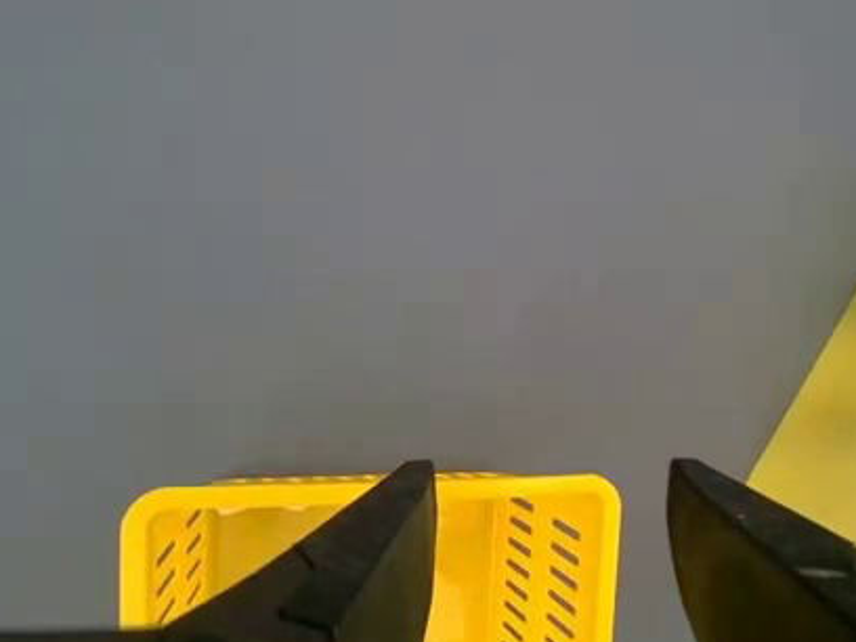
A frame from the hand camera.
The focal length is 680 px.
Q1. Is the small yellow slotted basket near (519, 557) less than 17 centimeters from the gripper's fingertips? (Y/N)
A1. Y.

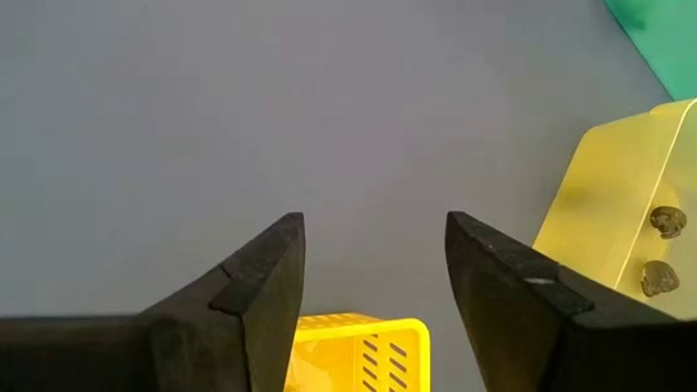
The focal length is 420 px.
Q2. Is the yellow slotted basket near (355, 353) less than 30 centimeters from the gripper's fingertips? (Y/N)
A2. Y.

